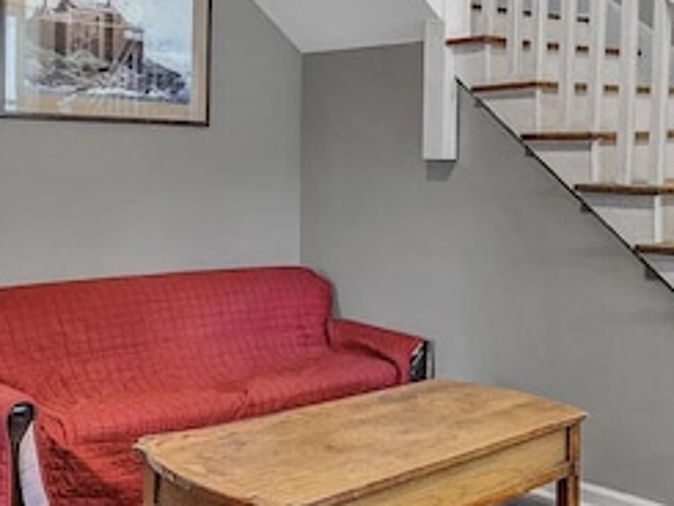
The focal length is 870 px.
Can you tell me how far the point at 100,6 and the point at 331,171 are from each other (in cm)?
123

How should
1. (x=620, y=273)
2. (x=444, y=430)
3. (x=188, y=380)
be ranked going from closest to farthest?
(x=444, y=430), (x=620, y=273), (x=188, y=380)

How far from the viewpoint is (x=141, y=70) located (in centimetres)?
362

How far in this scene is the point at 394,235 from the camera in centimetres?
373

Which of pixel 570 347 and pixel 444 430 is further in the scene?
pixel 570 347

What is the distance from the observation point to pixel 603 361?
299 cm

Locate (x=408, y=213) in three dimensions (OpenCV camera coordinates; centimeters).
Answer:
(31, -18, 366)

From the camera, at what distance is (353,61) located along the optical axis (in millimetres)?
3888

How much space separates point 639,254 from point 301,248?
1854mm

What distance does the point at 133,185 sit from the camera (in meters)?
3.66

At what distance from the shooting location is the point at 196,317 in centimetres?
363

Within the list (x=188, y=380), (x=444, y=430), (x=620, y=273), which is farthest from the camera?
(x=188, y=380)

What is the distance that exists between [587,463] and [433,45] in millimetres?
1653

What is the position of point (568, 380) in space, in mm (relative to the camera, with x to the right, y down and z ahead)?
(829, 448, 3113)

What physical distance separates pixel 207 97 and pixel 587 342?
1922 mm

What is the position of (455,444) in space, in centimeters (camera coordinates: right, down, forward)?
(32, 49, 233)

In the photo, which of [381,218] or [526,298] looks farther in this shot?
[381,218]

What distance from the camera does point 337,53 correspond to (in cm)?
396

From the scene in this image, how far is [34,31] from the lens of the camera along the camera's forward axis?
332 cm

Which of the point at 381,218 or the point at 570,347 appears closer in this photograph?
the point at 570,347

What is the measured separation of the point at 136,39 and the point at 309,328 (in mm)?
1429

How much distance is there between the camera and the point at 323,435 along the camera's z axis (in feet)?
7.85

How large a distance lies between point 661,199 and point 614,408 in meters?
0.74
